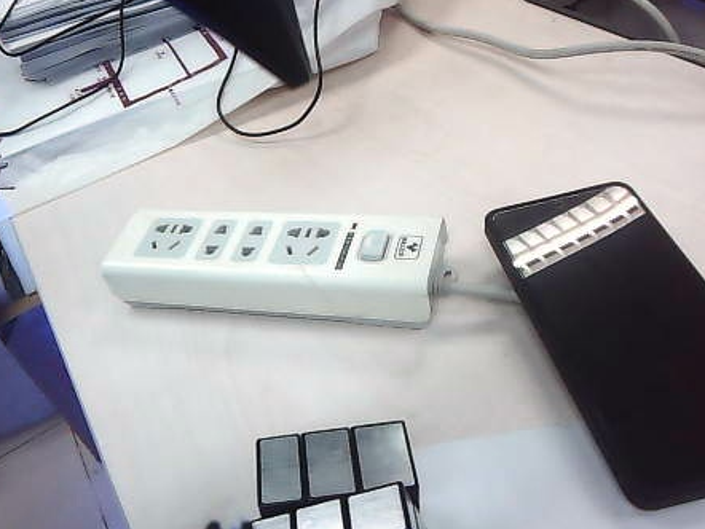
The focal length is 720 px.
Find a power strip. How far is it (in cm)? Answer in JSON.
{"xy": [367, 268], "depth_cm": 37.6}
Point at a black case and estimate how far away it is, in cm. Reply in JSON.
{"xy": [689, 411], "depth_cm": 29.9}
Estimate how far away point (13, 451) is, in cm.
138.3
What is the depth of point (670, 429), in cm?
29.6
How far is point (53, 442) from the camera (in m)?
1.375
